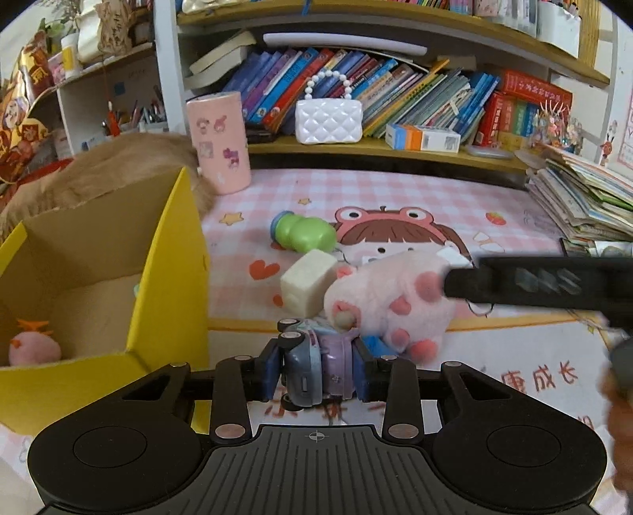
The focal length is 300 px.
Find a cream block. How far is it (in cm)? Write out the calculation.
Position in the image: (306, 279)
Edges: (288, 311), (331, 255)
Size in the image = sqrt((331 - 288)^2 + (311 - 255)^2) = 71 px
Physical size: about 6.4 cm
Depth = focal length * physical size / size in the image = 300 * 6.4 / 71 = 27.0 cm
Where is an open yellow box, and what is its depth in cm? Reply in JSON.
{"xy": [170, 277], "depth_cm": 17.4}
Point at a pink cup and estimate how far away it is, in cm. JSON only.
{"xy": [222, 143], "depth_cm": 40.1}
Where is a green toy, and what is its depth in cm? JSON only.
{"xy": [304, 235], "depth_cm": 30.4}
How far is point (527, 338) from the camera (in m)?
0.24
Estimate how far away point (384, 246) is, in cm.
34.8
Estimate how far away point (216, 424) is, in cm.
6.2
